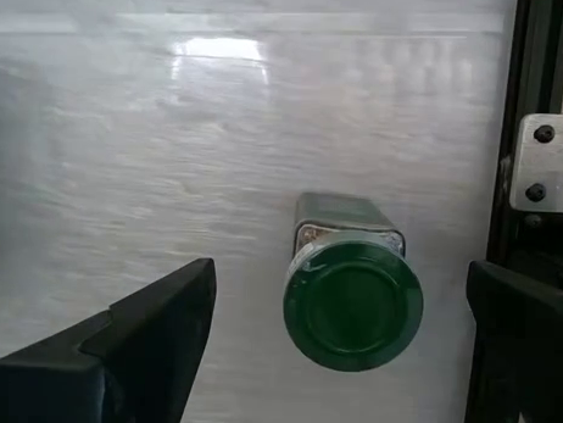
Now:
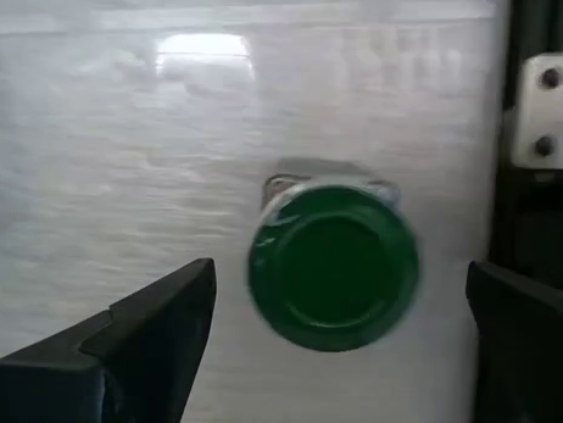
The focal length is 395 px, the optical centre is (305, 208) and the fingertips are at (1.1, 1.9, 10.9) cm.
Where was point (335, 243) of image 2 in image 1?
[354, 286]
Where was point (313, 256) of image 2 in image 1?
[337, 296]
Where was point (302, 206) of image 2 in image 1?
[329, 257]
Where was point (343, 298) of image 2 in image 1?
[359, 329]
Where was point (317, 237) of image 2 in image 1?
[340, 280]
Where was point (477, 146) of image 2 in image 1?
[481, 173]
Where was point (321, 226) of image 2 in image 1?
[343, 272]
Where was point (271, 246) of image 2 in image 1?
[303, 287]
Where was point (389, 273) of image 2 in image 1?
[397, 311]
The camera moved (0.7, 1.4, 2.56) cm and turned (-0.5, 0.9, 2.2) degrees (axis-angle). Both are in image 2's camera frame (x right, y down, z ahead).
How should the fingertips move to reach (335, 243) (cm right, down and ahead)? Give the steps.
Match in image 1: (354, 286)
Lens distortion: small
Without the rotation = (354, 286) rotated by (0.5, -0.9, -2.2) degrees = (351, 280)
Disparity in y = 280 - 243 = 37 px
Pixels from centre = 280 - 208 = 72 px
Depth = (focal length * move down - pixels from centre * move ahead) / disparity = (395 * 1.4 - 72 * 2.56) / 37 = (553 - 184.32) / 37 = 368.68 / 37 = 10.0 cm
Right of the camera = (x - centre x) * depth / focal length = (335 - 305) * 10.0 / 395 = 0.8 cm
Down from the camera = (y - centre y) * depth / focal length = (243 - 208) * 10.0 / 395 = 0.9 cm
From the fingertips = (right, down, depth) - fingertips = (0.8, 0.9, 10.0) - (1.1, 1.9, 10.9) = (-0.3, -1.0, -0.9) cm
Is that point where the fingertips would close? maybe
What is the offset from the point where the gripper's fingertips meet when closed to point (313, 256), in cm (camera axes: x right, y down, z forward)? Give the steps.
Match in image 1: (337, 296)
Lens distortion: small
Without the rotation = (337, 296) rotated by (0.5, -0.9, -2.2) degrees = (334, 291)
Disparity in y = 291 - 256 = 35 px
Pixels from centre = 291 - 208 = 83 px
Depth = (focal length * move down - pixels from centre * move ahead) / disparity = (395 * 1.4 - 83 * 2.56) / 35 = (553 - 212.48) / 35 = 340.52 / 35 = 9.7 cm
Right of the camera = (x - centre x) * depth / focal length = (313 - 305) * 9.7 / 395 = 0.2 cm
Down from the camera = (y - centre y) * depth / focal length = (256 - 208) * 9.7 / 395 = 1.2 cm
From the fingertips = (right, down, depth) - fingertips = (0.2, 1.2, 9.7) - (1.1, 1.9, 10.9) = (-0.9, -0.7, -1.2) cm
Is that point where the fingertips would close? maybe
